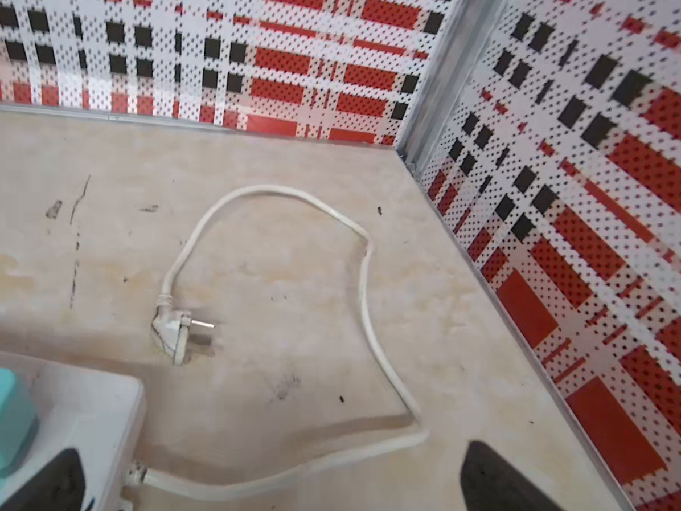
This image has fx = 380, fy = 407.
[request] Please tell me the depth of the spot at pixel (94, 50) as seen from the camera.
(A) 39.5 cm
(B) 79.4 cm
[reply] (A)
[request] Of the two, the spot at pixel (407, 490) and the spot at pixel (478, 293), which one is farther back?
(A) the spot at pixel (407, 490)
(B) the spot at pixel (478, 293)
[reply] (B)
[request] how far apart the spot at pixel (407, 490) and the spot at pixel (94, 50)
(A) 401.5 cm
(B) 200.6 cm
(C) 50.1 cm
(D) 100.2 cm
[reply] (C)
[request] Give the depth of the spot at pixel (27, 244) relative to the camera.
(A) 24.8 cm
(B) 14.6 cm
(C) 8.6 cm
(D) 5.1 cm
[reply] (A)
